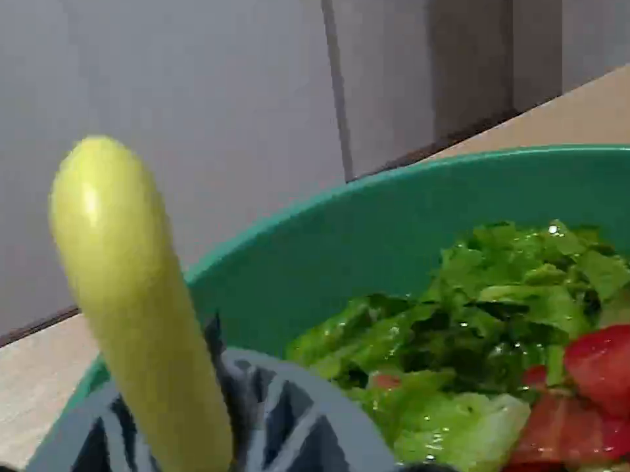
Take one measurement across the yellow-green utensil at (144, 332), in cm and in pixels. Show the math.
Physical size ≈ 1.2 cm
Edges: (98, 347), (196, 317)
Size in the image = √((196 − 98)² + (347 − 317)²) = 102 px
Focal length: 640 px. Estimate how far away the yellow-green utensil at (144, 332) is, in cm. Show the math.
Distance from the camera = focal length × physical size / size in the image = 640 × 1.2 / 102 = 7.5 cm
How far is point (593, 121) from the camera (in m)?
0.37
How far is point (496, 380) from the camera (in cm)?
16.4
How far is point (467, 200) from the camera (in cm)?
20.6
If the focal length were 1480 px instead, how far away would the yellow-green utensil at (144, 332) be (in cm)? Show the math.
Distance from the camera = focal length × physical size / size in the image = 1480 × 1.2 / 102 = 17.4 cm
